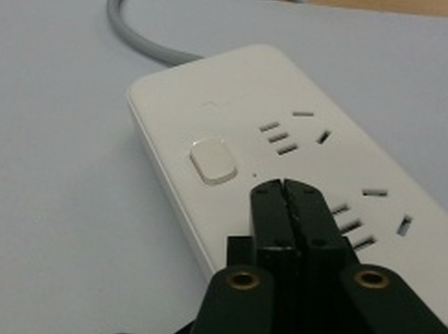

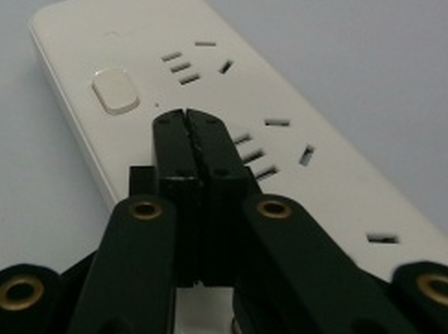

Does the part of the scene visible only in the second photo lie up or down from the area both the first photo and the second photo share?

down

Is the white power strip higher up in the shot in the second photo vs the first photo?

yes

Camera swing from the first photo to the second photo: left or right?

right

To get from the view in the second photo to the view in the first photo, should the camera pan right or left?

left

